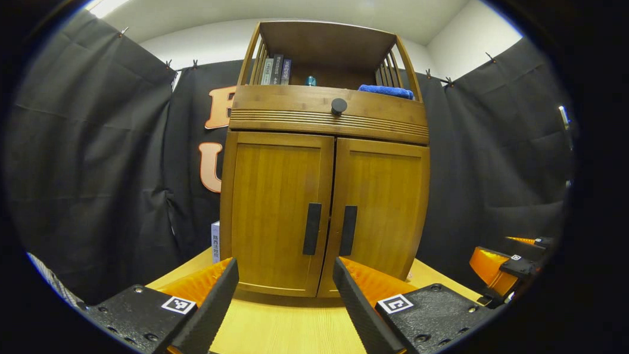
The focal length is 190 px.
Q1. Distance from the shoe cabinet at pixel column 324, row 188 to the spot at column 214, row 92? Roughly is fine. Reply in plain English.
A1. I'd say 1065 mm.

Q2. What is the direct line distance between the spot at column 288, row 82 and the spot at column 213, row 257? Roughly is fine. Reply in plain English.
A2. approx 868 mm

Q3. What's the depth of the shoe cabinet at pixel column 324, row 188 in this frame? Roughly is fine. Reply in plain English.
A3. It's 468 mm away.

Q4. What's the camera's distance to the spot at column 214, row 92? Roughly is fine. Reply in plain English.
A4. It's roughly 993 mm from the lens.

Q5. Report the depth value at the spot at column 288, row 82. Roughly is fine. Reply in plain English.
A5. Its depth is about 659 mm.

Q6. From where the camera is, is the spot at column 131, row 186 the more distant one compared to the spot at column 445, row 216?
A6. No.

